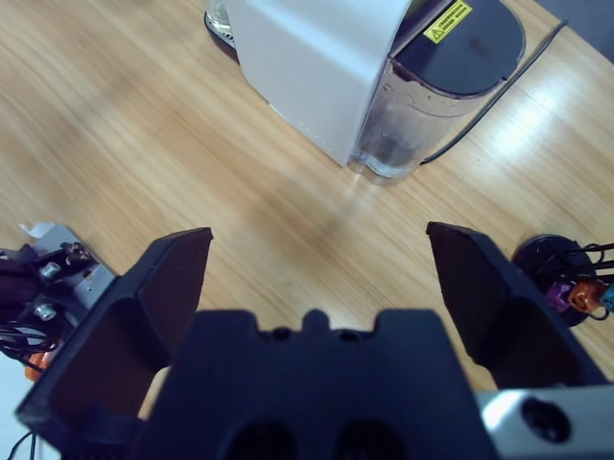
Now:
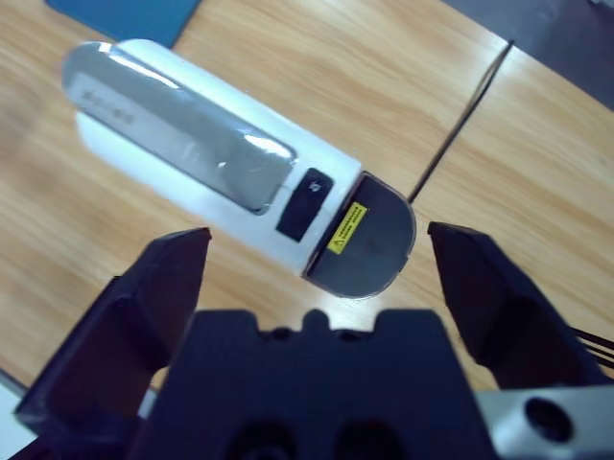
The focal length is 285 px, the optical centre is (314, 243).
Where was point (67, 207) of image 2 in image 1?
[93, 61]
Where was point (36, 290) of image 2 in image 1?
[20, 138]
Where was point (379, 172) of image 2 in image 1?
hidden
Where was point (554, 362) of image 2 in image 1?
on the gripper
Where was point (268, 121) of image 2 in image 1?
out of view
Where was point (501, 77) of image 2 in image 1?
[558, 47]
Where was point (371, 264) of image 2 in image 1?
[473, 63]
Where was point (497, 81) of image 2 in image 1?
[552, 47]
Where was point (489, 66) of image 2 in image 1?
[546, 36]
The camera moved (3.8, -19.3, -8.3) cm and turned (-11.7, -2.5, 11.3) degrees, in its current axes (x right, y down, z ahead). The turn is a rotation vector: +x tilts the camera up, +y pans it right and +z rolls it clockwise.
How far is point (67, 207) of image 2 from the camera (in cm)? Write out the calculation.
In image 1: (93, 61)
Lens distortion: too large to triangulate
Depth by eye ≈ 40.4 cm
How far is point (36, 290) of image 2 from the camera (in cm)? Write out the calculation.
In image 1: (20, 138)
Lens distortion: too large to triangulate
Depth by eye ≈ 40.6 cm
